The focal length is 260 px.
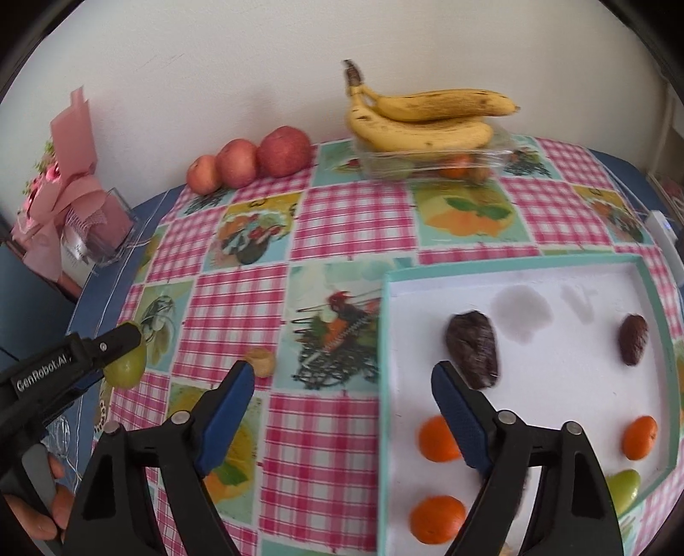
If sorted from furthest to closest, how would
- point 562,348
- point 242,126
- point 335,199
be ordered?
point 242,126 → point 335,199 → point 562,348

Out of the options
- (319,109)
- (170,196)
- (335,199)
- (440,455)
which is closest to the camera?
(440,455)

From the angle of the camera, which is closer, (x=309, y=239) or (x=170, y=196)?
(x=309, y=239)

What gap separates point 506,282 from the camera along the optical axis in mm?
188

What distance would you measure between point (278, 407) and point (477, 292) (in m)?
0.184

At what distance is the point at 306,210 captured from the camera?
11.36 inches

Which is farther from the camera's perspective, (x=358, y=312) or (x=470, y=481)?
(x=358, y=312)

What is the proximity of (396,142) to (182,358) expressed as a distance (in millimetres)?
309

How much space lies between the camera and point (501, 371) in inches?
6.26

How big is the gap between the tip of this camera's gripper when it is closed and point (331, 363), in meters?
0.072

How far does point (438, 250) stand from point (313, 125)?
0.300 m

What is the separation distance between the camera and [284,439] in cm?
17.4

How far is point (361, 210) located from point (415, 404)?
19.6 cm

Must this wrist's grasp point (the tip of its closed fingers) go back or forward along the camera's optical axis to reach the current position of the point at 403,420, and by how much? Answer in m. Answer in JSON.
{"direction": "forward", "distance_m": 0.032}

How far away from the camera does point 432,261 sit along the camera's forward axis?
0.217 m

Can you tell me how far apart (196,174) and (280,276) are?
269 millimetres

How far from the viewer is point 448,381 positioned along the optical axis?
9.5 centimetres

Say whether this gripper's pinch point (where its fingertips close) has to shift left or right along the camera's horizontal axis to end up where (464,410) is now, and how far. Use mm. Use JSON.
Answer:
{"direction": "right", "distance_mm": 42}

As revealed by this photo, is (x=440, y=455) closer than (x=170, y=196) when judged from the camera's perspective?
Yes

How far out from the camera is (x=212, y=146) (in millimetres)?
387

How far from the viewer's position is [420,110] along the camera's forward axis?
0.757 ft

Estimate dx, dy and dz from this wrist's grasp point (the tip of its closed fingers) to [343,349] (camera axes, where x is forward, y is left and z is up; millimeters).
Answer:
(73, -1, -7)

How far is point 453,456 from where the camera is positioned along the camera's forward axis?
0.120 metres

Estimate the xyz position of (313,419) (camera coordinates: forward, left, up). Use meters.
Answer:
(0.179, 0.021, -0.093)

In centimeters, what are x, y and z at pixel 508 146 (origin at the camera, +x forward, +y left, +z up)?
(20.8, -18.1, 15.9)

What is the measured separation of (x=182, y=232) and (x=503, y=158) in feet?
1.418

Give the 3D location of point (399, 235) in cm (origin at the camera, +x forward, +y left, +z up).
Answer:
(23.8, -5.5, 5.5)
